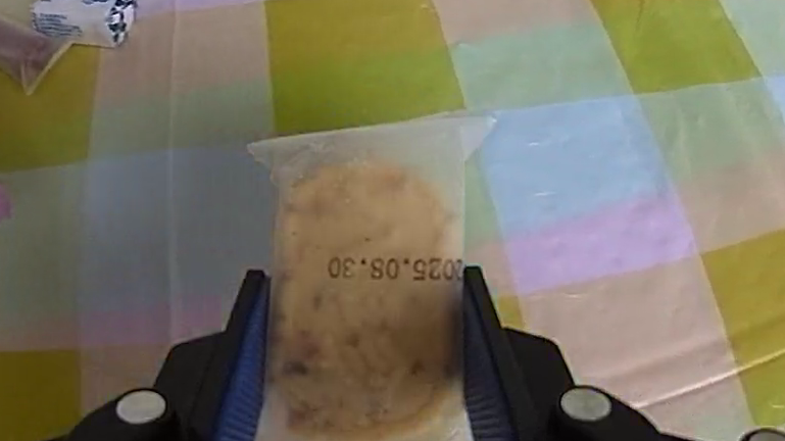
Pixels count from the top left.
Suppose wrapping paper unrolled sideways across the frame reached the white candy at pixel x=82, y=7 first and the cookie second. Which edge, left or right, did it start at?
left
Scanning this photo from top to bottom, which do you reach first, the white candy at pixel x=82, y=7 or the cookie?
the white candy
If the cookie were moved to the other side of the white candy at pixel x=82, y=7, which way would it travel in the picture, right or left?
left
